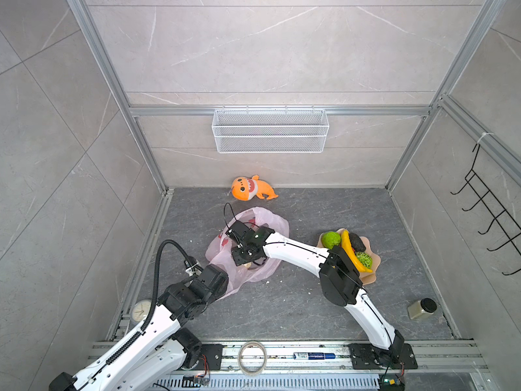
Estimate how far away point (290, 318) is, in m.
0.828
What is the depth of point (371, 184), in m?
1.270
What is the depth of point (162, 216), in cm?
114.8
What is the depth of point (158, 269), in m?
0.549
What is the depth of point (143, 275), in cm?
94.3
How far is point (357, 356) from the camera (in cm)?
74.6
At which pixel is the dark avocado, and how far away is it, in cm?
(358, 245), 93.2 cm
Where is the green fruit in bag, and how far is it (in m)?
(364, 258), 0.885 m
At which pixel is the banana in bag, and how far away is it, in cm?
(345, 234), 94.5 cm
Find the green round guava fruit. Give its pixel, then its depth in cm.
(329, 239), 92.4 cm
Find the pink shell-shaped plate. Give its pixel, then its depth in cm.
(367, 278), 88.7 cm
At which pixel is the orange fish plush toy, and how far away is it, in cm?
(244, 188), 111.3 cm
